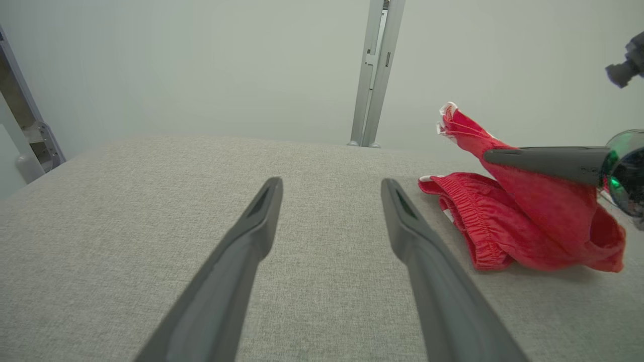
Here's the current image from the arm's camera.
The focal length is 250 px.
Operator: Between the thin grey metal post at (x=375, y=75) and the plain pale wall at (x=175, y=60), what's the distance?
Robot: approx 55.2 centimetres
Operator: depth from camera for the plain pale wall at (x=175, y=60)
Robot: The plain pale wall at (x=175, y=60) sits about 66.4 centimetres away.
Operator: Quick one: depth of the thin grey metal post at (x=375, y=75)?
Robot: Around 67.6 centimetres.
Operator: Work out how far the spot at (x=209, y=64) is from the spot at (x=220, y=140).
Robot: ~35.4 centimetres
